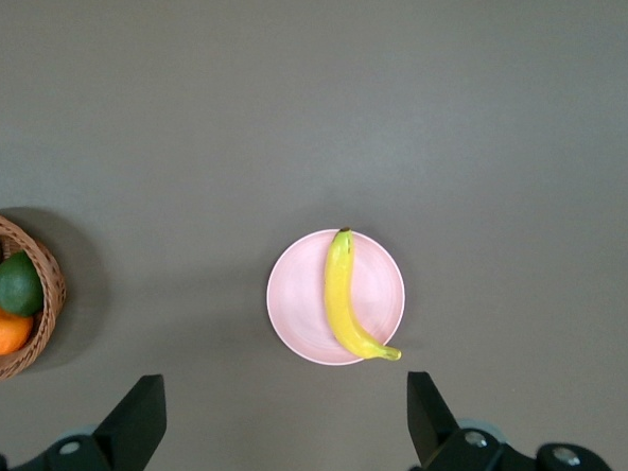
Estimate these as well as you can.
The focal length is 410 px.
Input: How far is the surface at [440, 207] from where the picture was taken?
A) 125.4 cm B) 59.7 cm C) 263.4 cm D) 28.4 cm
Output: B) 59.7 cm
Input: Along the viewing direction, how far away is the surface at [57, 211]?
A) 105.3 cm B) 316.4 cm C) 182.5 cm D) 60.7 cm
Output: D) 60.7 cm
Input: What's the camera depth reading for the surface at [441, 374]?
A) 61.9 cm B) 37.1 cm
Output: A) 61.9 cm
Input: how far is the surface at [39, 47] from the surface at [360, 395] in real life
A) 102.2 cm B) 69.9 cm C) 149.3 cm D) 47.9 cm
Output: B) 69.9 cm
